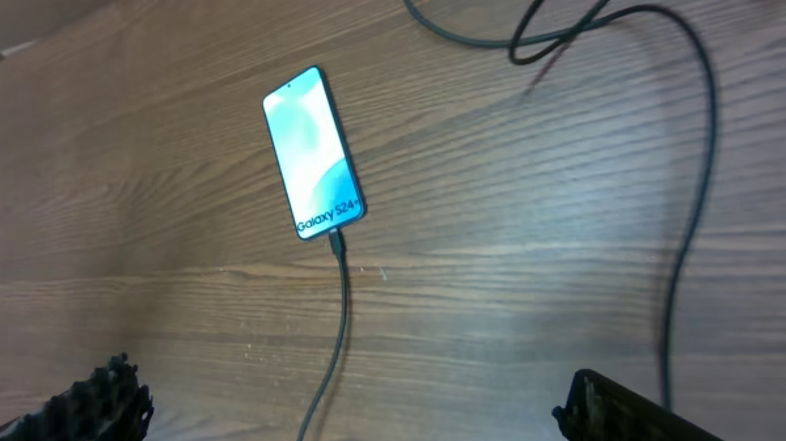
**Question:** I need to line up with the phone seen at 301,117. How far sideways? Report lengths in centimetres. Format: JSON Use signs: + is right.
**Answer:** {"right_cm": -6}

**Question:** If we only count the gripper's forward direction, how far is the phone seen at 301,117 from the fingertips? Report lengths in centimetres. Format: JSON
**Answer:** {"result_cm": 35}

